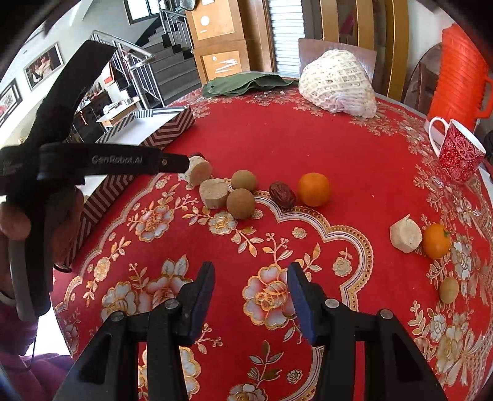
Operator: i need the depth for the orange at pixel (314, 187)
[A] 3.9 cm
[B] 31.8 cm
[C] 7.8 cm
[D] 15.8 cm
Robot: [D] 15.8 cm
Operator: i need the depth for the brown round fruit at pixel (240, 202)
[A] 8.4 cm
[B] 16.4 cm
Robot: [B] 16.4 cm
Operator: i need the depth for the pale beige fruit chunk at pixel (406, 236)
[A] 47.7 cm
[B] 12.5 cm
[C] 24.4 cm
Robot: [B] 12.5 cm
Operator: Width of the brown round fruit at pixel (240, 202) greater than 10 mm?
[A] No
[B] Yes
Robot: [B] Yes
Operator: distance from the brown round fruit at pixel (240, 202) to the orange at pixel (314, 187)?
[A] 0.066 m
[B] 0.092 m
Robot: [A] 0.066 m
